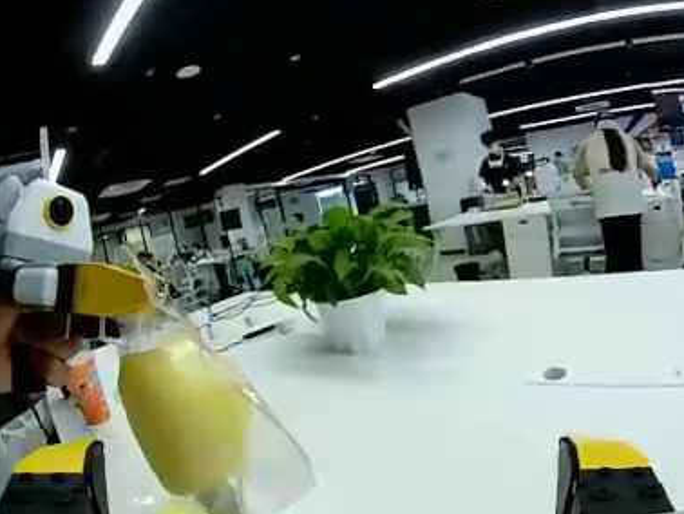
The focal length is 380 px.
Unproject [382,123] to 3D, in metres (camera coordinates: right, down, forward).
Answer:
(0.653, -2.129, 5.834)

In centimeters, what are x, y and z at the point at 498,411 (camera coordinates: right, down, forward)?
(22.4, 21.6, 47.8)

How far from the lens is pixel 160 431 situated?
0.147m

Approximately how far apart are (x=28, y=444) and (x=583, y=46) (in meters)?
5.947

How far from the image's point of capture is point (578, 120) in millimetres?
5260

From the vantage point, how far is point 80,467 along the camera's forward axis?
73 mm

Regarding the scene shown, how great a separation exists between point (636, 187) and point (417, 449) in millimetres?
2645

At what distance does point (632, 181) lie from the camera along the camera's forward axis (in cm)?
206.2

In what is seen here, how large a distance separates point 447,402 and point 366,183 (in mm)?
5681

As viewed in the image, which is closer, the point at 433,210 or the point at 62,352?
the point at 62,352

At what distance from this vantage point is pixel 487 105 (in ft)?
18.465

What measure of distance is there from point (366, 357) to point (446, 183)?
5099 mm

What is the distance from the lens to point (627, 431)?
12.99 inches

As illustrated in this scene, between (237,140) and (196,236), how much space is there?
5.735 ft

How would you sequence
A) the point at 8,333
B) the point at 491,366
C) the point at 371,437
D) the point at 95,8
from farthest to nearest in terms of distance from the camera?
the point at 95,8 > the point at 491,366 > the point at 371,437 > the point at 8,333

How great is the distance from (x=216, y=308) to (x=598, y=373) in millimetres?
1593

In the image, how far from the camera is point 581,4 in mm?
2532

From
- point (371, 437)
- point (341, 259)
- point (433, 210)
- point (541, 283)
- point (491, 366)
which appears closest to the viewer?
point (371, 437)

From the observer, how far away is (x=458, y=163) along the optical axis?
17.513ft

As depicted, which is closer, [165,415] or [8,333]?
[165,415]

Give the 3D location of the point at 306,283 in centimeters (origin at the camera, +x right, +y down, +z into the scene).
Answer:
(-7.5, 5.6, 81.1)

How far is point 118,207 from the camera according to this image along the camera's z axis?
5.539 meters

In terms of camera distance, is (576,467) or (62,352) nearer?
(576,467)
